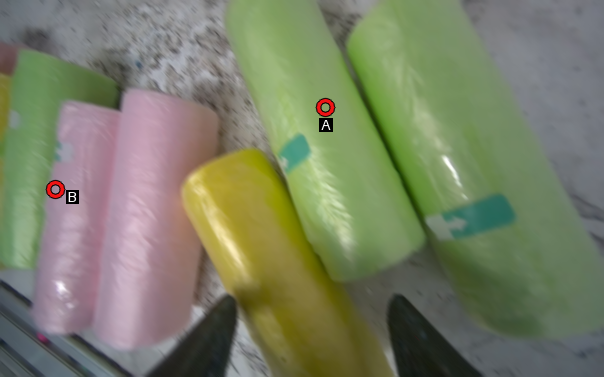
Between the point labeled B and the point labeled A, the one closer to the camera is the point labeled A.
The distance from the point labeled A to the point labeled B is 6.2 inches.
